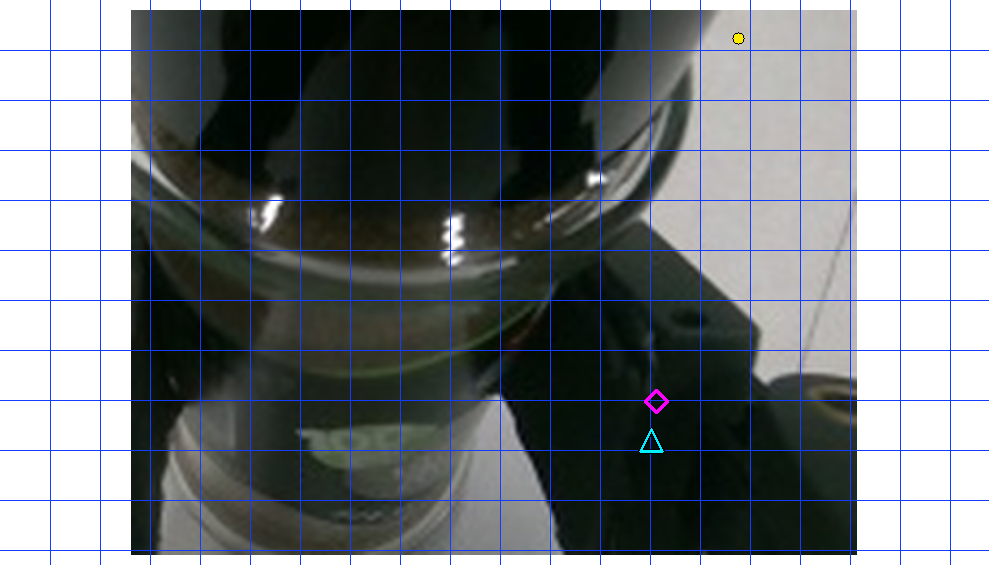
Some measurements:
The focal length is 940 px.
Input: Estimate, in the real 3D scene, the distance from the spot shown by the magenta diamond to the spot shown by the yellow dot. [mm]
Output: 132 mm
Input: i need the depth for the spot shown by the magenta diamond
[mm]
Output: 74 mm
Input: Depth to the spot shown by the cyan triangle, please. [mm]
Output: 75 mm
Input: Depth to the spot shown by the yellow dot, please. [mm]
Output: 190 mm
